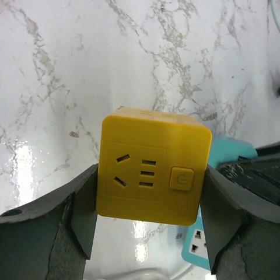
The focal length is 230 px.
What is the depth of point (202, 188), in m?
0.13
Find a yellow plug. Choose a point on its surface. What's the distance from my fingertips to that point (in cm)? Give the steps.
Where the fingertips would meet: at (150, 169), depth ≈ 14.9 cm
Yellow plug: at (152, 166), depth ≈ 12.1 cm
Ahead = object depth - fingertip depth = 12.1 - 14.9 = -2.8 cm
Right of the fingertips ≈ 0.2 cm
Down from the fingertips ≈ -0.5 cm
Distance = √(ahead² + right² + down²) = √((-2.8)² + 0.2² + (-0.5)²) = 2.9 cm
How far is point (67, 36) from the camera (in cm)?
24.7
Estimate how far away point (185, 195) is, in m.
0.12
